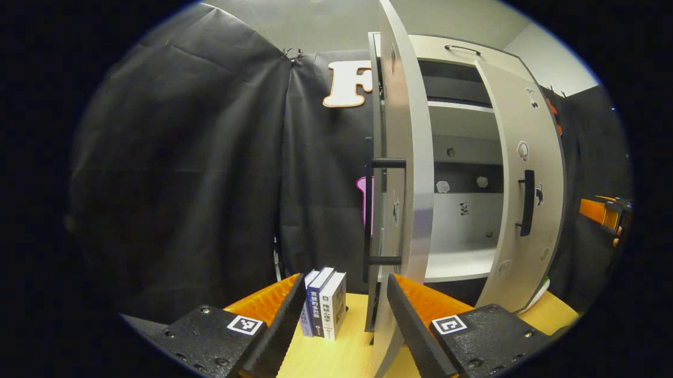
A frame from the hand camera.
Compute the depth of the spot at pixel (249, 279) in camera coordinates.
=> 517 mm
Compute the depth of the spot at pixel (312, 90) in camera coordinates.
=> 762 mm
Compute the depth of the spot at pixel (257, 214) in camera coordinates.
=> 596 mm
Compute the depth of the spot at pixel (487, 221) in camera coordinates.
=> 522 mm
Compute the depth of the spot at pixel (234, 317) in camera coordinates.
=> 61 mm
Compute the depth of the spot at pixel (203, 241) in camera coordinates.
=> 375 mm
